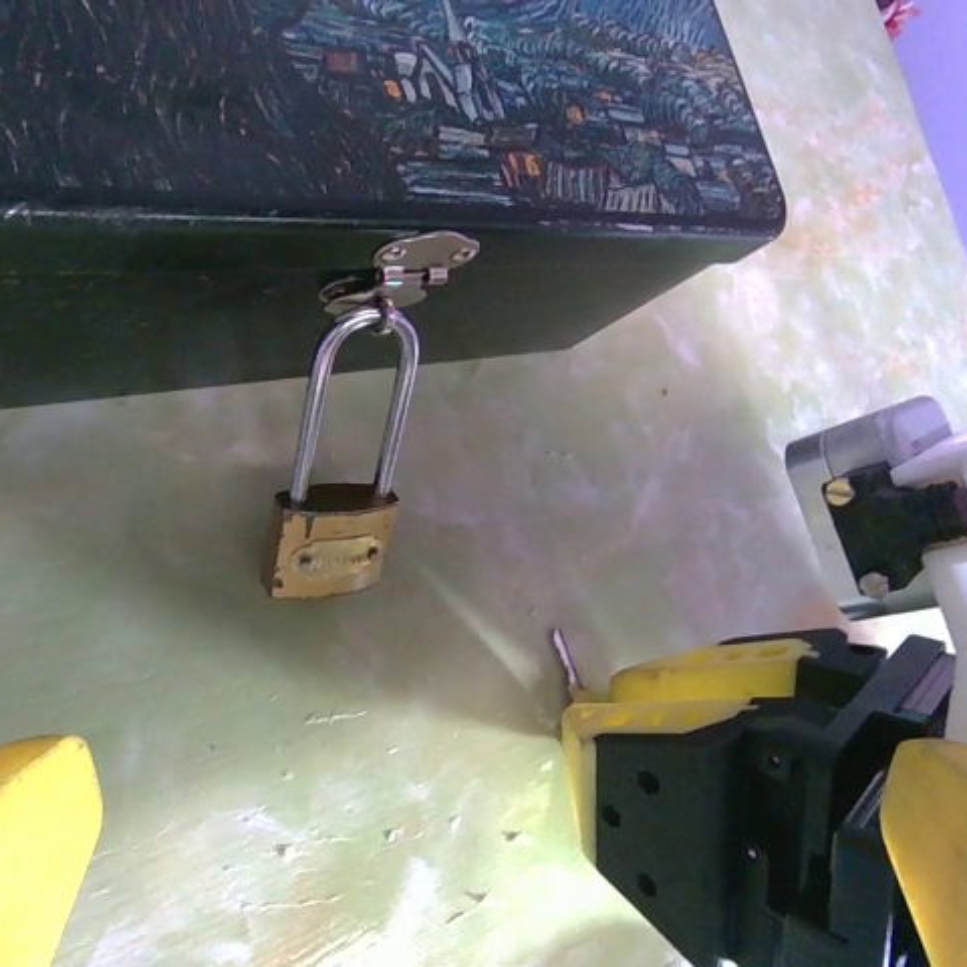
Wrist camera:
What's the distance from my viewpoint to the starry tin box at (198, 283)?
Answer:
137 millimeters
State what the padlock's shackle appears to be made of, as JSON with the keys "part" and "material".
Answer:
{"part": "padlock shackle", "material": "metal, probably steel"}
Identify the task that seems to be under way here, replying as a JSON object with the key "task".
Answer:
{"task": "unlocking a padlock on a box with a key held by a robot gripper"}
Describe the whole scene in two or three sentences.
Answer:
A dark box with a swirling painted village scene on its lid sits on a pale, mottled surface, with a brass-coloured padlock hanging from its metal clasp. On the right, a black and yellow robot gripper holds a small, thin metal item pointing towards the box. Two yellow fingertips show at the lower left and right edges of the view.
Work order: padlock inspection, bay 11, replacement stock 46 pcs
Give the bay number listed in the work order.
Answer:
Bay 11
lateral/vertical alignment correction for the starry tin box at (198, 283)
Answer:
left 51 millimeters, up 36 millimeters
